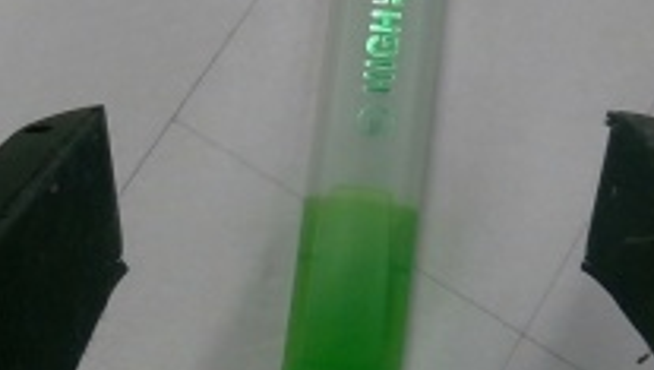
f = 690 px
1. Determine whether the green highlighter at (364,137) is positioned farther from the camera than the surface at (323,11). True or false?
false
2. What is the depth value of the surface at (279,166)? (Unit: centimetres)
15.7 cm
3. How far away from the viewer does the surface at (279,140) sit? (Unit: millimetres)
158 mm
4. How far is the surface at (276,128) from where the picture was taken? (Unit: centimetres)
15.9 cm
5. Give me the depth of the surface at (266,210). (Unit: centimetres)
15.4 cm
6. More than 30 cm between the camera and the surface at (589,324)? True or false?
false
